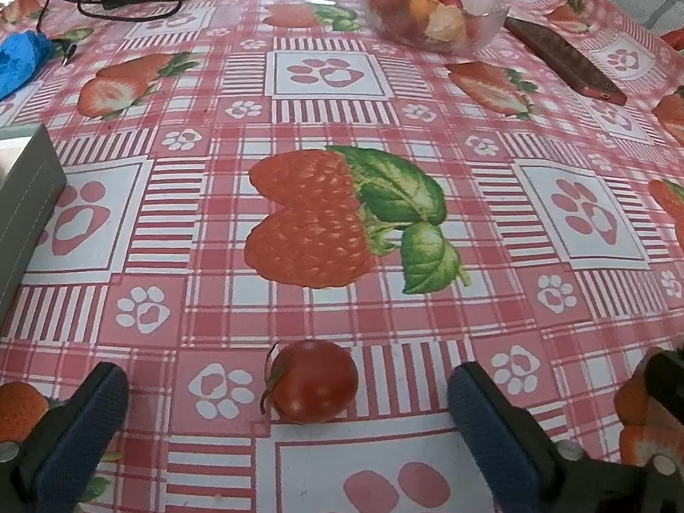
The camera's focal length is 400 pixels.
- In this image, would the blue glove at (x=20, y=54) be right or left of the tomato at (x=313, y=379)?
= left
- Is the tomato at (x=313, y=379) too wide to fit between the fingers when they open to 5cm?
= no
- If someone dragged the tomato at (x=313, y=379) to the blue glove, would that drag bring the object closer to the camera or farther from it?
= farther
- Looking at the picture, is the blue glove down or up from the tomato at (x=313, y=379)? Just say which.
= up
